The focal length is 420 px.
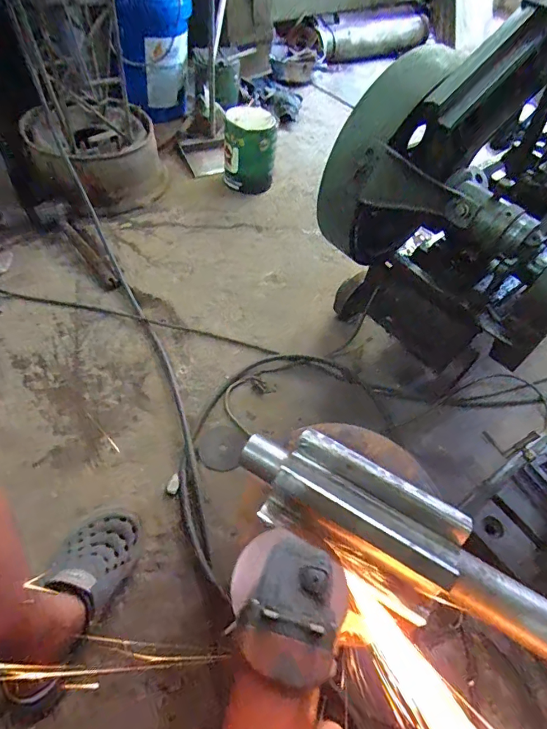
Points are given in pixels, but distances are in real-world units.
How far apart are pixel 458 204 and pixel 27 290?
3.395 feet

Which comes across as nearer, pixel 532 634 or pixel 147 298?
pixel 532 634

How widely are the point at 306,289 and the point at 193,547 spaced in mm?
716

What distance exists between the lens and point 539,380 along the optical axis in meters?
1.094

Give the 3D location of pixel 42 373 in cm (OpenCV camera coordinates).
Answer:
(-50.2, 2.0, 91.2)

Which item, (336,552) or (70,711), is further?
(70,711)

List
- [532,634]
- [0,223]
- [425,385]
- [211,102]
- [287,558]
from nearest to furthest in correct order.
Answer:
[287,558] < [532,634] < [425,385] < [0,223] < [211,102]

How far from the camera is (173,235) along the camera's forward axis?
1.194 m

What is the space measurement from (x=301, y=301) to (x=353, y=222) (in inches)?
18.75

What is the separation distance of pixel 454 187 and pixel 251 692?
0.713 meters

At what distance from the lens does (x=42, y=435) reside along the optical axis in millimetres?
832

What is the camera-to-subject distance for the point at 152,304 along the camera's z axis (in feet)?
3.494

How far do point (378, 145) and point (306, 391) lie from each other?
531 mm

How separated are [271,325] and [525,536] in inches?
26.95

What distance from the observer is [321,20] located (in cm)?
225.3

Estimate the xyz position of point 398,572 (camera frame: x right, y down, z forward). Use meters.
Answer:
(0.111, 0.185, 0.373)

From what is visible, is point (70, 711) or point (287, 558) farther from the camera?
point (70, 711)

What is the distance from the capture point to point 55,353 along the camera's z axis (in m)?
0.951

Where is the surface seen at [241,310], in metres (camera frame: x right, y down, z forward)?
(-0.081, -0.138, 1.074)

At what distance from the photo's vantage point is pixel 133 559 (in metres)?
0.662

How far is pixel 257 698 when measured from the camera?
10.20 inches

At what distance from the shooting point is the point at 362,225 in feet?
2.206

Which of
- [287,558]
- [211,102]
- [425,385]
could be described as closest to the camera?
[287,558]
